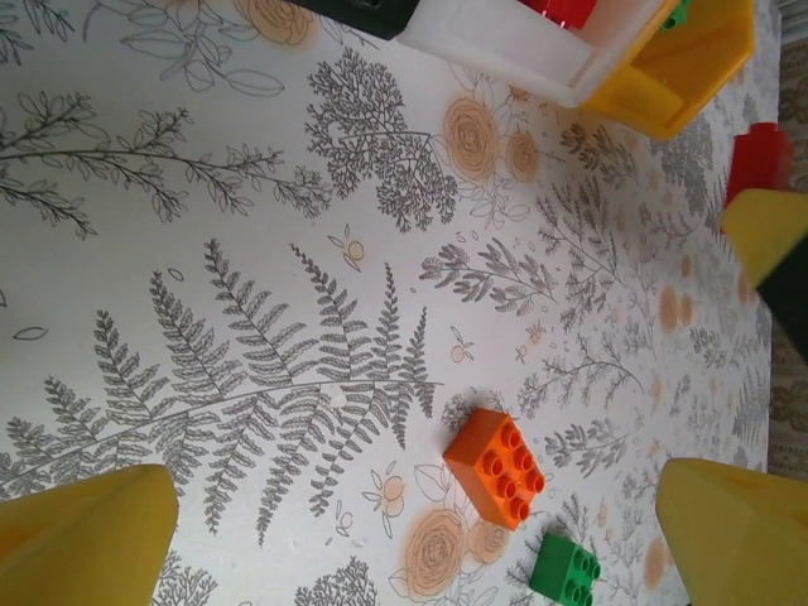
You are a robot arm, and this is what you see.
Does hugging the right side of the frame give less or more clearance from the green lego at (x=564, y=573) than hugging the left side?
Less
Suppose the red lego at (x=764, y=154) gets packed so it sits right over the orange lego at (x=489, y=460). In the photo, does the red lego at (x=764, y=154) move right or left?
Left
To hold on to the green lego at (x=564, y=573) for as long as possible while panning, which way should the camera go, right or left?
Right
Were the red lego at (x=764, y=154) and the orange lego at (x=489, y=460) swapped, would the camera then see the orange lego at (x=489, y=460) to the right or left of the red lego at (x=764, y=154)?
Right
